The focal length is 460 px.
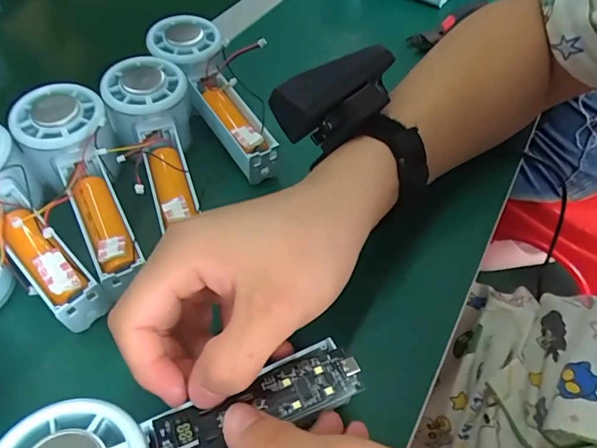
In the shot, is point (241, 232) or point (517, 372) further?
point (517, 372)

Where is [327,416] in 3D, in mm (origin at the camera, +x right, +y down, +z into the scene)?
(13, 87, 211)

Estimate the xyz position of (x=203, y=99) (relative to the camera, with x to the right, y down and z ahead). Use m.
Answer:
(-0.070, -0.092, 0.342)

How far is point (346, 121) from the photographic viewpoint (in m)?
0.240

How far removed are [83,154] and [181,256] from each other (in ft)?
0.475

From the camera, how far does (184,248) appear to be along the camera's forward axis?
19.6cm

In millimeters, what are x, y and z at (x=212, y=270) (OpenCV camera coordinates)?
(-36, 20, 195)

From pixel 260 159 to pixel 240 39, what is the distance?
0.213 m

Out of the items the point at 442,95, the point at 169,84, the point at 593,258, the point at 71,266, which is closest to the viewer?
the point at 71,266

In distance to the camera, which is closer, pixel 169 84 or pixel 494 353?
pixel 169 84

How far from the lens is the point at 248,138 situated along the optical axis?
0.329m

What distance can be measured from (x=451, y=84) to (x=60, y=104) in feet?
0.824

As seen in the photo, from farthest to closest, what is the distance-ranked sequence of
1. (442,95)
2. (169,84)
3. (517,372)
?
(517,372), (169,84), (442,95)

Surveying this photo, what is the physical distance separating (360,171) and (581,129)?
559mm

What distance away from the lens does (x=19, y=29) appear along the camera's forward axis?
3.068 ft

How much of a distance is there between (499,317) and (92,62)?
3.432ft

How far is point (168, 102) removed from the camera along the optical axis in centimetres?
31.0

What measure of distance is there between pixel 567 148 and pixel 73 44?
0.989 m

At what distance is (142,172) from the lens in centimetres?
30.7

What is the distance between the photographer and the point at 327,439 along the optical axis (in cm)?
16.5

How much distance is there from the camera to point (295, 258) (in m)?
0.197

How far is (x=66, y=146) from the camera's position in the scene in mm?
286
